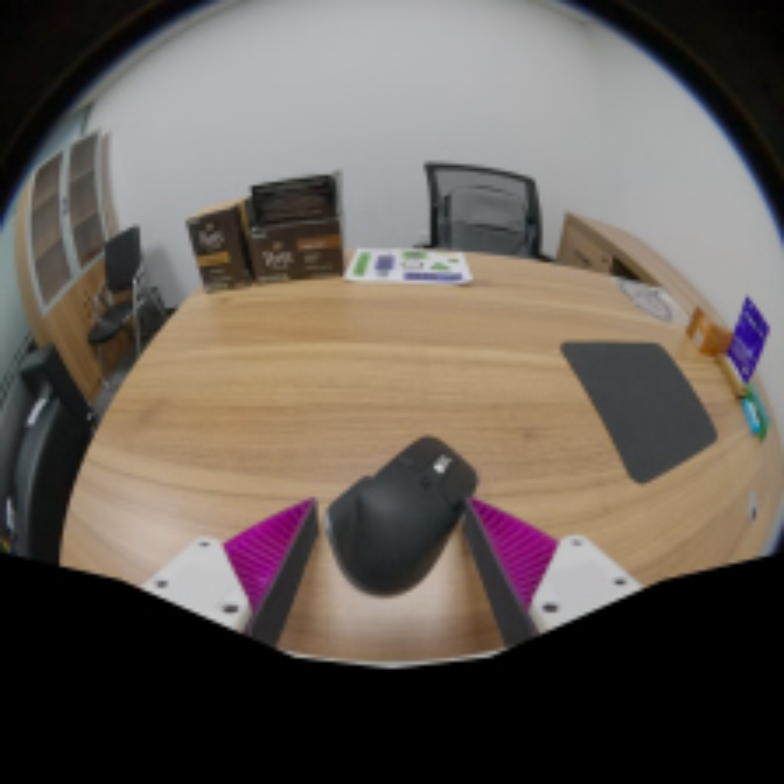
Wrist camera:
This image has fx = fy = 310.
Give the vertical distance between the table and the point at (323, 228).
8.6 cm

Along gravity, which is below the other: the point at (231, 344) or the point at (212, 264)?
the point at (231, 344)

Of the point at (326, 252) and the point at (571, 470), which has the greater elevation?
the point at (326, 252)

